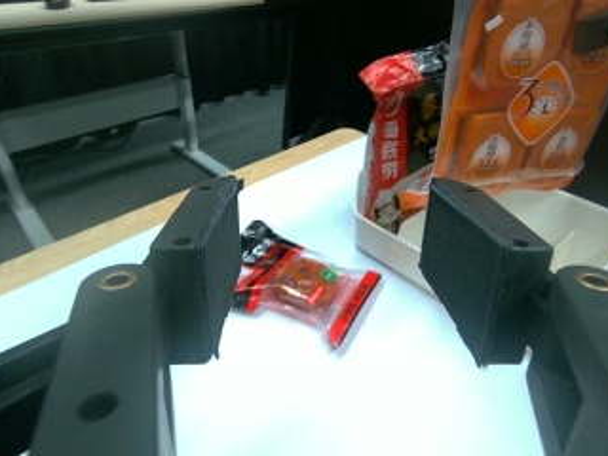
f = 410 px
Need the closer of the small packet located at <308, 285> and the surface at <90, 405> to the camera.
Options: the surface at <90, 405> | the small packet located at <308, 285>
the surface at <90, 405>
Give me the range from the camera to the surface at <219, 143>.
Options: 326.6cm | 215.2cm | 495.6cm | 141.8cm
215.2cm
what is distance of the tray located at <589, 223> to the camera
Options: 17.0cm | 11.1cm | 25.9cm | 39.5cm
39.5cm
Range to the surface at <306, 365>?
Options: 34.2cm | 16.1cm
34.2cm
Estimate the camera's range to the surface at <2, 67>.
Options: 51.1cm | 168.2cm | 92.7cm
168.2cm
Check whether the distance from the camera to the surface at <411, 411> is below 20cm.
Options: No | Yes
No
